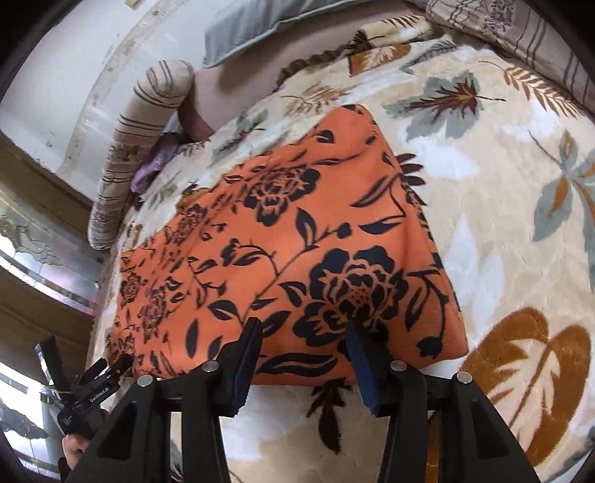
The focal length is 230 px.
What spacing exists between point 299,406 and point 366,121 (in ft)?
0.82

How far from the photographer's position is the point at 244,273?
178 millimetres

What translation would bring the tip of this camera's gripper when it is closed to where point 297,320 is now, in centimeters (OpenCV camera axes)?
(-0.4, 0.1, 1.3)

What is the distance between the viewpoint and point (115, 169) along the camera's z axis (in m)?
0.45

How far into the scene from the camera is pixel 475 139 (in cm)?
14.2

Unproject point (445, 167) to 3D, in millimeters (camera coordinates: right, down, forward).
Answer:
(120, -79, 151)

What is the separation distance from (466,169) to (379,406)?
0.18m

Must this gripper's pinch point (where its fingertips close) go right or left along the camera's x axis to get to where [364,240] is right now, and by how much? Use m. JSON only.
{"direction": "right", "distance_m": 0.038}

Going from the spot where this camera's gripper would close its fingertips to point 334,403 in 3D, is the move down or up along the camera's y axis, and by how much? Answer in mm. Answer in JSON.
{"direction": "down", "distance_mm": 51}

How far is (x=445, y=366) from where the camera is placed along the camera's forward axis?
10.0cm

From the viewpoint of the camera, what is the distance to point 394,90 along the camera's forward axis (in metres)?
0.22

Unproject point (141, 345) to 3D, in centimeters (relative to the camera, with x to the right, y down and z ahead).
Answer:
(-20.2, 10.6, 22.2)

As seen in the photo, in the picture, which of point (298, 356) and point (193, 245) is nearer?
point (298, 356)

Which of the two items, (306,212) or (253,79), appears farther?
(253,79)

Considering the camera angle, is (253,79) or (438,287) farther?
(253,79)

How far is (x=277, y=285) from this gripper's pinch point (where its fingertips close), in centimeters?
4.1

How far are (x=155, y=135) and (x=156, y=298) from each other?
1.596ft

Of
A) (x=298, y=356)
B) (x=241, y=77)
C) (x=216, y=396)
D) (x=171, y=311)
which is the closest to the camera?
(x=216, y=396)

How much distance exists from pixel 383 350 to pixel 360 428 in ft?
0.21

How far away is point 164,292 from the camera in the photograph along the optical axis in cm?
24.0

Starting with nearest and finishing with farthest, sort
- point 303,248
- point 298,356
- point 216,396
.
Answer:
point 216,396
point 298,356
point 303,248

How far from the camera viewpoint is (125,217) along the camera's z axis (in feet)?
2.14

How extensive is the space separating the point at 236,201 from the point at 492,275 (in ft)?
0.78

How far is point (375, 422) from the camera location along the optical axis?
103 mm

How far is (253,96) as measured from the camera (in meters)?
0.45

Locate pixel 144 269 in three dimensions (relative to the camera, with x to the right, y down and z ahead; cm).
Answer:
(-28.1, 1.4, 33.9)

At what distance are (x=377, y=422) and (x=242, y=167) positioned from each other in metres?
0.30
